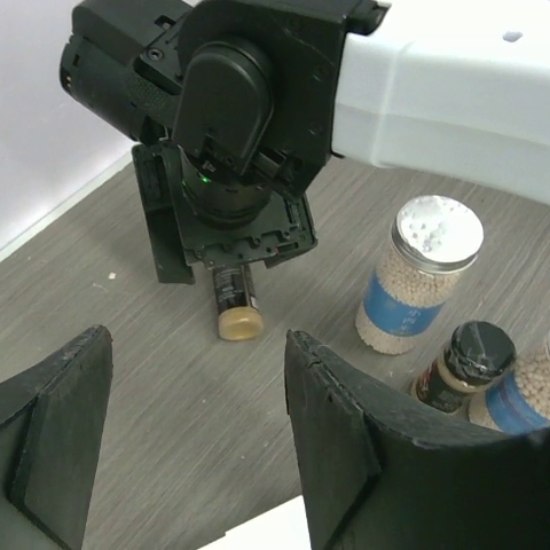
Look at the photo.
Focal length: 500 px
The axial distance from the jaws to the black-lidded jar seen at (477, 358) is 9 cm.
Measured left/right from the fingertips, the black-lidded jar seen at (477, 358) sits 18 cm right.
